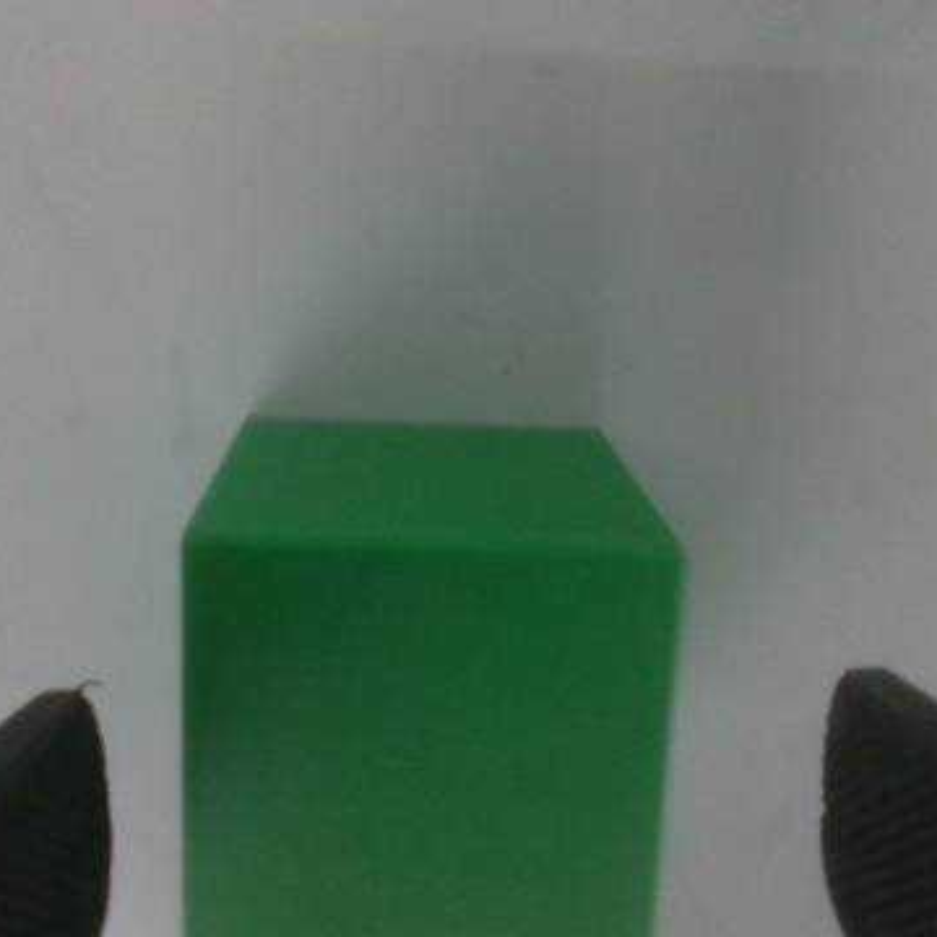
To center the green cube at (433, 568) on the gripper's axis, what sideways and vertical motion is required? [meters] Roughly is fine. left: 0.00; up: 0.02
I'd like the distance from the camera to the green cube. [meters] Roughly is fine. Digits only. 0.12
